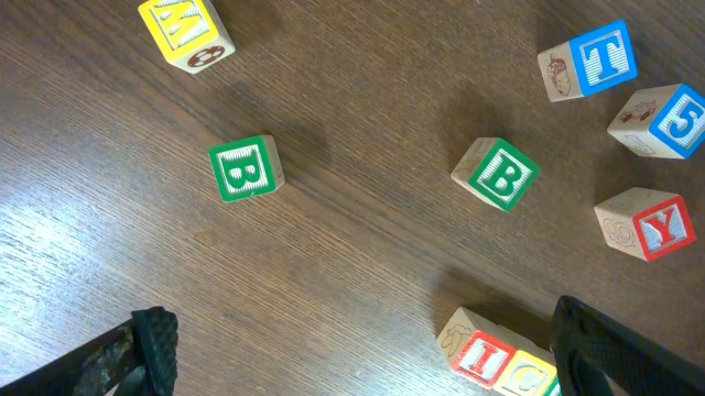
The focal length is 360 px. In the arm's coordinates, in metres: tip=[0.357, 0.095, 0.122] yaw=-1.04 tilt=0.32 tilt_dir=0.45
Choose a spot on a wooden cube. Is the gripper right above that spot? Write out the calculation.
Wooden cube: at (642, 216)
Going straight down, the gripper lands at: (345, 223)
Offset right in the image ≈ 0.167 m
Offset up in the image ≈ 0.012 m
Image right, in the arm's axes = (cos(yaw), sin(yaw)) = (cos(-1.04), sin(-1.04)) = (0.506, -0.862)
Image up, in the arm's axes = (-sin(yaw), cos(yaw)) = (0.862, 0.506)
Move = offset right × image right + offset up × image up = 0.167 × (0.506, -0.862) + 0.012 × (0.862, 0.506) = (0.095, -0.138) m
Target = tip + move = (0.357, 0.095) + (0.095, -0.138) = (0.452, -0.043) m
Length of the move = √(0.095² + (-0.138)²) = 0.168 m
Lined up (within 0.02 m)? 0.168 ≥ 0.02, so no
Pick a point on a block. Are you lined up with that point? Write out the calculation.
Block: at (586, 65)
Going straight down, the gripper lands at: (345, 223)
Offset right in the image ≈ 0.124 m
Offset up in the image ≈ 0.092 m
Image right, in the arm's axes = (cos(yaw), sin(yaw)) = (cos(-1.04), sin(-1.04)) = (0.506, -0.862)
Image up, in the arm's axes = (-sin(yaw), cos(yaw)) = (0.862, 0.506)
Move = offset right × image right + offset up × image up = 0.124 × (0.506, -0.862) + 0.092 × (0.862, 0.506) = (0.142, -0.060) m
Target = tip + move = (0.357, 0.095) + (0.142, -0.060) = (0.499, 0.035) m
Length of the move = √(0.142² + (-0.060)²) = 0.154 m
Lined up (within 0.02 m)? 0.154 ≥ 0.02, so no
